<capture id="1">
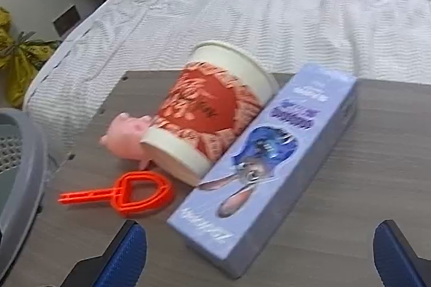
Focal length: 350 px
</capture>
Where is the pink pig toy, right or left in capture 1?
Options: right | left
left
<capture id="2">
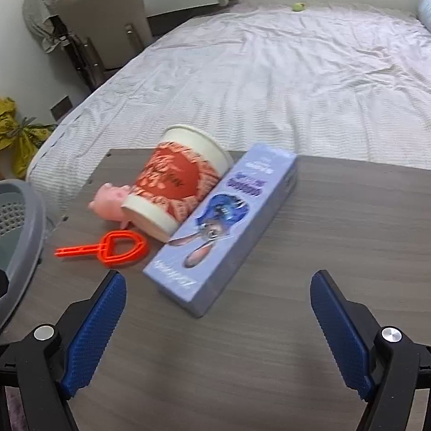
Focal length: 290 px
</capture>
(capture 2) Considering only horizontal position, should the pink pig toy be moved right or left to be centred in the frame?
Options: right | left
right
